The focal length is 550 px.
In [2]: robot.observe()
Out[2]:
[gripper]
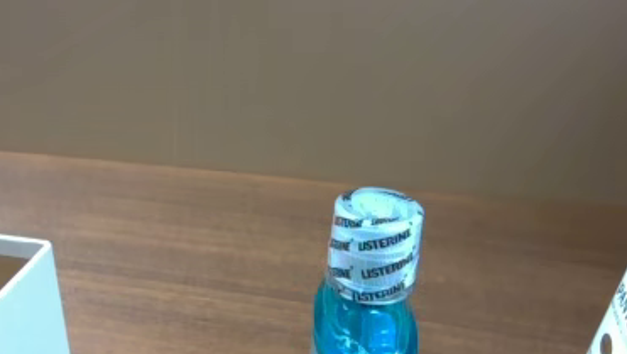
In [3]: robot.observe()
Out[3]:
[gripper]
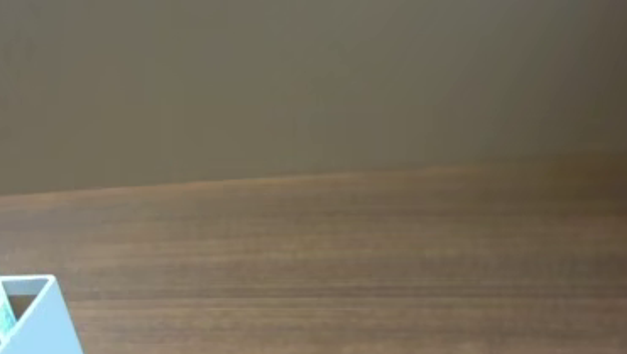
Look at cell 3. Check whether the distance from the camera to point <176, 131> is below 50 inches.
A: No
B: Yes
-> B: Yes
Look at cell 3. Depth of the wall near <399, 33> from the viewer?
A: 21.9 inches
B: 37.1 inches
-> A: 21.9 inches
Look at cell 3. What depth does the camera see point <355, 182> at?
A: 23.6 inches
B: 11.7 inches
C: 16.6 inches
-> A: 23.6 inches
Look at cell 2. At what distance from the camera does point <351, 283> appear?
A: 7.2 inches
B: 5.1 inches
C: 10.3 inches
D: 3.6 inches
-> A: 7.2 inches
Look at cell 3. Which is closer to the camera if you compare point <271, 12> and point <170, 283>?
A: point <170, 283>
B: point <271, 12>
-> A: point <170, 283>
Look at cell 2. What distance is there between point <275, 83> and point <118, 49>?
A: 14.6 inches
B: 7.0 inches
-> B: 7.0 inches
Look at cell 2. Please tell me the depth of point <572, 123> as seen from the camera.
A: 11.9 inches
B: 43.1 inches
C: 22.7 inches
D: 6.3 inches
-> C: 22.7 inches
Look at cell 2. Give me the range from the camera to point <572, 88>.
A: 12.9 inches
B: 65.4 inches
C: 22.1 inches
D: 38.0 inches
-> C: 22.1 inches
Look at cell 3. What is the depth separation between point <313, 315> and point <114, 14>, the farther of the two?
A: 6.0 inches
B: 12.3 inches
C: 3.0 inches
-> A: 6.0 inches
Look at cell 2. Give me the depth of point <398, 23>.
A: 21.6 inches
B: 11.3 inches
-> A: 21.6 inches
